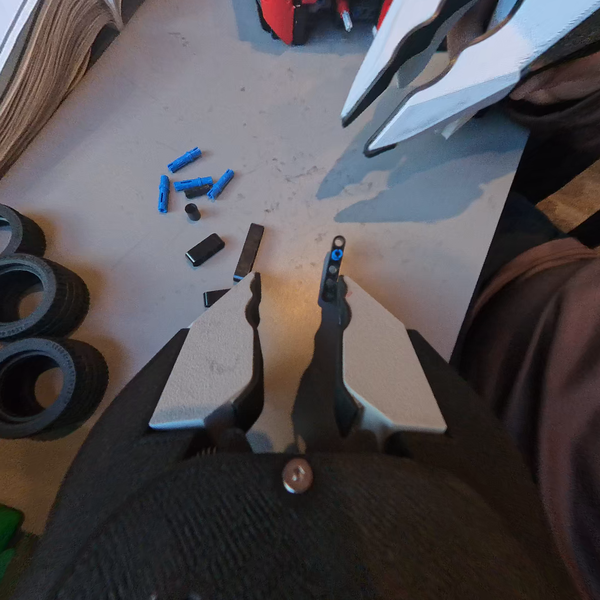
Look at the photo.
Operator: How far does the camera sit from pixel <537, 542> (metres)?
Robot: roughly 0.045 metres
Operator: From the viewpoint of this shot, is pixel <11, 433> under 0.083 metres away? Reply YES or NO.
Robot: NO
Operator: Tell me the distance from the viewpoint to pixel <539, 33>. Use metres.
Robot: roughly 0.100 metres
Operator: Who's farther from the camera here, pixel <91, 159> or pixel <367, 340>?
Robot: pixel <91, 159>
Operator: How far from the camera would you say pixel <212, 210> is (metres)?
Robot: roughly 0.163 metres
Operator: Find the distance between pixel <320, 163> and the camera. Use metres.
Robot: roughly 0.180 metres
